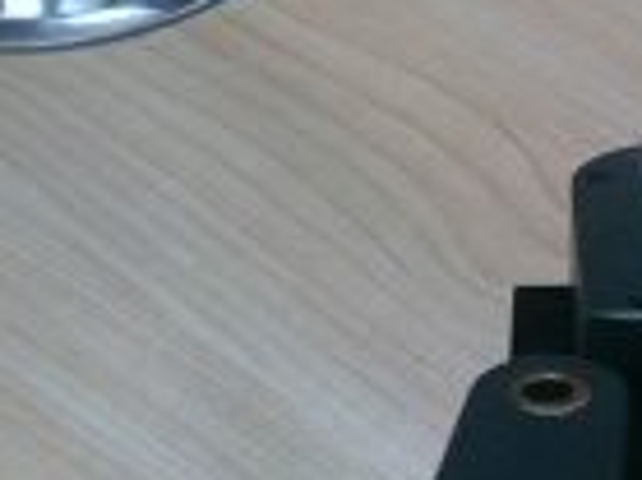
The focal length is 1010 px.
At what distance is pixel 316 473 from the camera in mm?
202

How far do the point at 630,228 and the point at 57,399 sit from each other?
0.514 feet

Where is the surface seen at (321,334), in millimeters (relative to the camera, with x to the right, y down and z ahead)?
(1, 20, 219)

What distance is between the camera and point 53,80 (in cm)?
27.4

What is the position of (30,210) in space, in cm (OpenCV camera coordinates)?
(-6.3, -0.8, 25.1)

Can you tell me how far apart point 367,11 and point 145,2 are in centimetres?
5.8

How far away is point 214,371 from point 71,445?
0.029 m

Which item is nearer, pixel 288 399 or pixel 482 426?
pixel 482 426

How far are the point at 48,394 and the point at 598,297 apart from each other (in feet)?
0.535

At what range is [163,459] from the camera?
0.687ft

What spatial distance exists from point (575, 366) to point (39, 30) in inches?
9.25

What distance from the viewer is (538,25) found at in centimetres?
26.1

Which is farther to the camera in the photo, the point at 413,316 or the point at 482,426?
the point at 413,316

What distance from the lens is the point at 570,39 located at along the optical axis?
25.7 centimetres

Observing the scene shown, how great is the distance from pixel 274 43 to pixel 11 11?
69 millimetres

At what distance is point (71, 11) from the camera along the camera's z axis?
283 millimetres

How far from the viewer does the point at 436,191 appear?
0.235 metres

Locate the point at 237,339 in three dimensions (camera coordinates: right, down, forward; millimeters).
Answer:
(-16, 20, 222)

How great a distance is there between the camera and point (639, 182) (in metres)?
0.102

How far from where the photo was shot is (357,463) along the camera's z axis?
20.1cm
